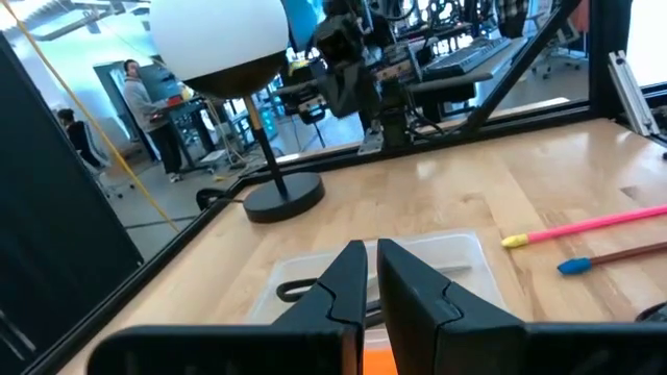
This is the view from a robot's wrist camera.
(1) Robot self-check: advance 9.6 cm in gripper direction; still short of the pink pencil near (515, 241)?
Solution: Yes.
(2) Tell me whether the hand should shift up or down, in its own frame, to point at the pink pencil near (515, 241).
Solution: The gripper should go down.
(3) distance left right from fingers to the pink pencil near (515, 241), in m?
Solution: Just about 0.180 m to the right.
